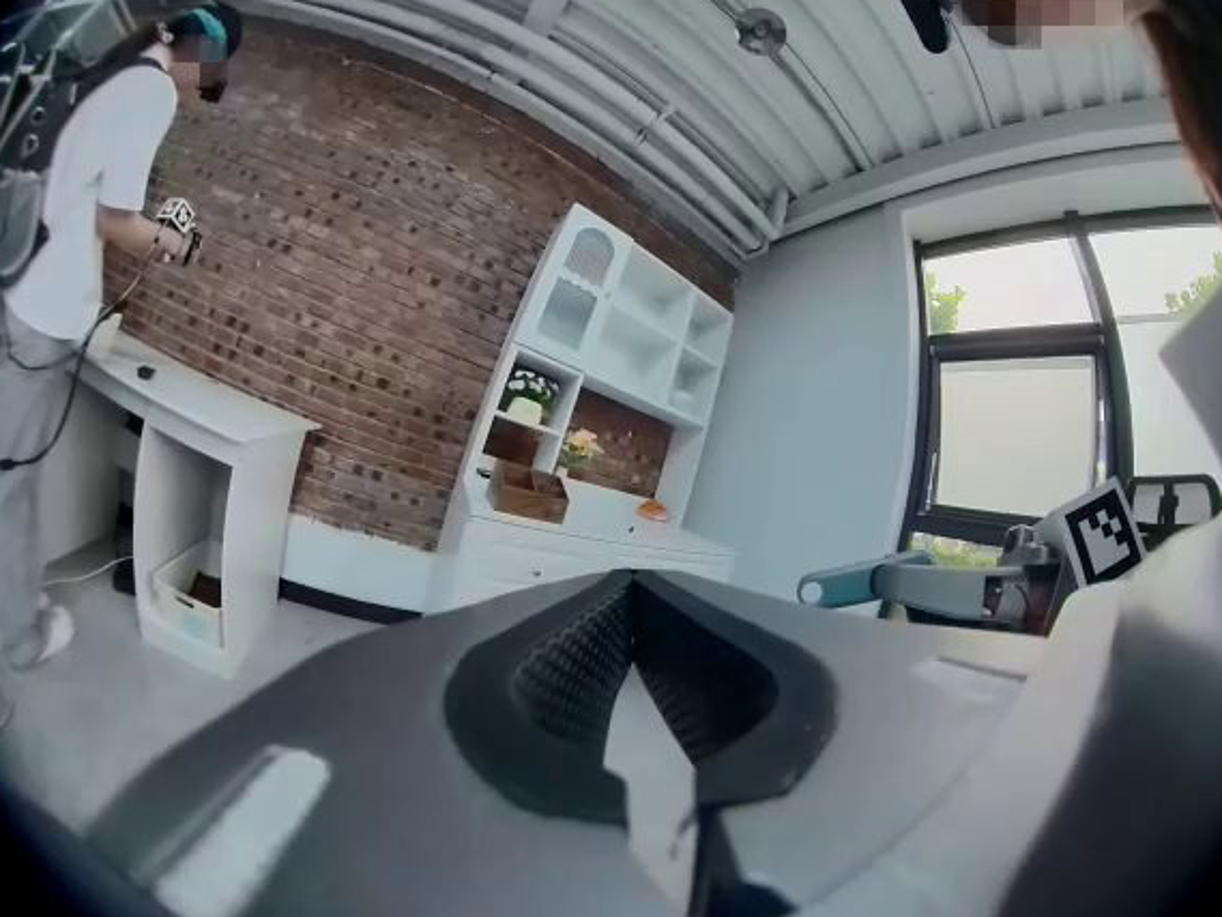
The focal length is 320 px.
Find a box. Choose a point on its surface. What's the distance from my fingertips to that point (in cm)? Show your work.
Where the fingertips would meet: pixel (652, 562), depth ≈ 11.0 cm
Box: pixel (518, 490), depth ≈ 78.5 cm
Ahead = object depth - fingertip depth = 78.5 - 11.0 = 67.5 cm
Right of the fingertips ≈ -29.2 cm
Down from the fingertips ≈ 14.3 cm
Distance = sqrt(ahead^2 + right^2 + down^2) = sqrt(67.5^2 + (-29.2)^2 + 14.3^2) = 74.9 cm
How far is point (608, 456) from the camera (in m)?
1.681
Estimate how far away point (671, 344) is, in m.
1.532
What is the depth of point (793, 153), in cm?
153.1
